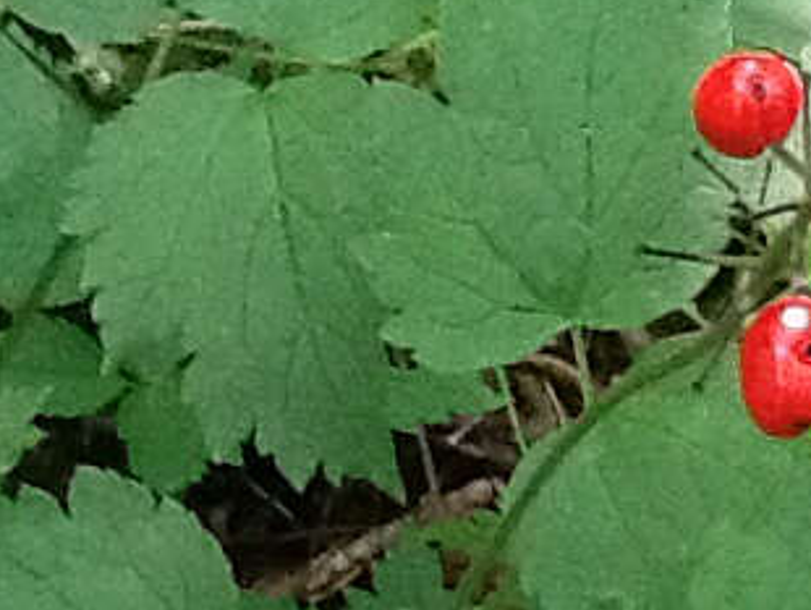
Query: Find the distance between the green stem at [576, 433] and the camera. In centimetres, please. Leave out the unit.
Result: 34
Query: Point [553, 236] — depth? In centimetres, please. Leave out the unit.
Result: 32
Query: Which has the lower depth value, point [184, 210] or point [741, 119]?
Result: point [741, 119]
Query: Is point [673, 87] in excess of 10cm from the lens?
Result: Yes.
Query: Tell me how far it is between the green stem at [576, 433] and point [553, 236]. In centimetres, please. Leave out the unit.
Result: 3
